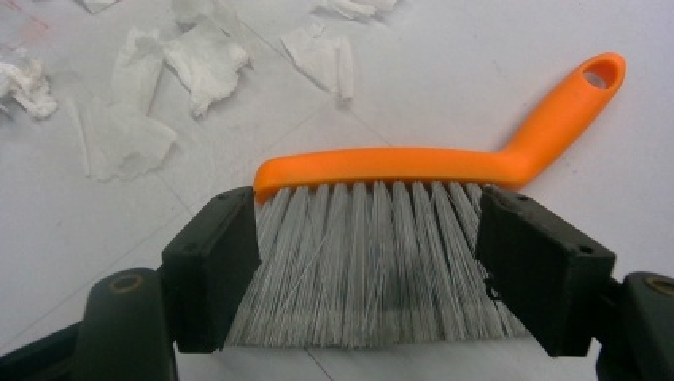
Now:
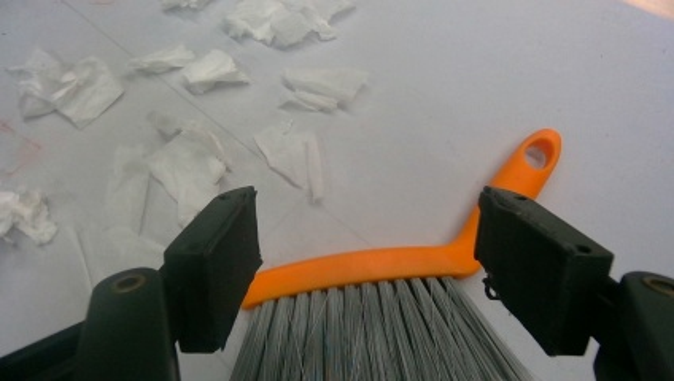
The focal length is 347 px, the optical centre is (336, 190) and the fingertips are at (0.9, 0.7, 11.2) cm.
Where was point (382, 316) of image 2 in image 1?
[414, 219]
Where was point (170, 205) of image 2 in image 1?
[183, 95]
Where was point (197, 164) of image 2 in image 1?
[217, 52]
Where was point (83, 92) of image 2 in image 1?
out of view
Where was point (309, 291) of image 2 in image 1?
[332, 182]
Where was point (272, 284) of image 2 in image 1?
[291, 171]
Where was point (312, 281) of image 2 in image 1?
[336, 173]
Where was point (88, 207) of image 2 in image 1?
[93, 88]
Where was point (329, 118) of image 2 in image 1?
[365, 27]
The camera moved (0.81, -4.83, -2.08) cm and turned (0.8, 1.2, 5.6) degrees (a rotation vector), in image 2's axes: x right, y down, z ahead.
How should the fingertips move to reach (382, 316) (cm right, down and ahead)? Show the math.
Same point in image 1: (414, 219)
Lens distortion: small
Corrected for the turn = (414, 219) rotated by (-0.8, -1.2, -5.6) degrees = (409, 216)
Parallax in y = 216 − 316 = -100 px
Pixels from centre = 216 − 190 = 26 px
Depth = (focal length × move down − pixels from centre × move ahead) / parallax = (347 × (-4.83) − 26 × (-2.08)) / (-100) = (-1676.01 − (-54.08)) / (-100) = -1621.93 / (-100) = 16.2 cm
Right of the camera = (x − centre x) × depth / focal length = (382 − 336) × 16.2 / 347 = 2.1 cm
Down from the camera = (y − centre y) × depth / focal length = (316 − 190) × 16.2 / 347 = 5.9 cm
Offset = (right, down, depth) − fingertips = (2.1, 5.9, 16.2) − (0.9, 0.7, 11.2) = (1.2, 5.2, 5.0) cm
Between the fingers? no
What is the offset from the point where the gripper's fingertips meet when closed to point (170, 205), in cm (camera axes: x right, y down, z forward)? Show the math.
Same point in image 1: (183, 95)
Lens distortion: small
Corrected for the turn = (183, 95) rotated by (-0.8, -1.2, -5.6) degrees = (166, 115)
Parallax in y = 115 − 205 = -90 px
Pixels from centre = 115 − 190 = -75 px
Depth = (focal length × move down − pixels from centre × move ahead) / parallax = (347 × (-4.83) − (-75) × (-2.08)) / (-90) = (-1676.01 − 156) / (-90) = -1832.01 / (-90) = 20.4 cm
Right of the camera = (x − centre x) × depth / focal length = (170 − 336) × 20.4 / 347 = -9.8 cm
Down from the camera = (y − centre y) × depth / focal length = (205 − 190) × 20.4 / 347 = 0.9 cm
Offset = (right, down, depth) − fingertips = (-9.8, 0.9, 20.4) − (0.9, 0.7, 11.2) = (-10.7, 0.2, 9.2) cm
Between the fingers? no
